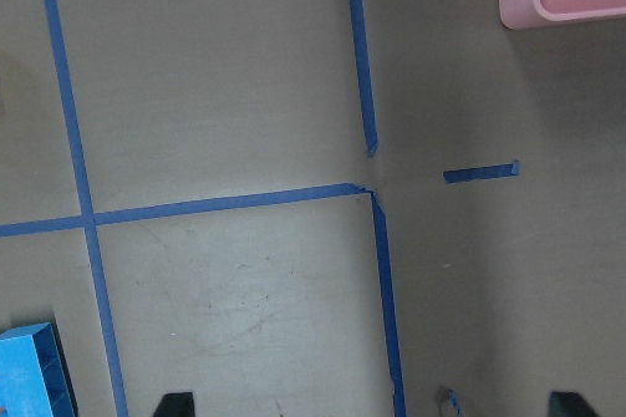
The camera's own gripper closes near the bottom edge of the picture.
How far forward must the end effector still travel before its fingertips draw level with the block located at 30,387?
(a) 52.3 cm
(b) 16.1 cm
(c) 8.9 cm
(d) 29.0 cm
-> (d)
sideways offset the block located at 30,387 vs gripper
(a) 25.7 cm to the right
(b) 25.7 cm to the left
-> (b)
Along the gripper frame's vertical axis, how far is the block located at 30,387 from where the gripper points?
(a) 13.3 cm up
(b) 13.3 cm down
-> (b)
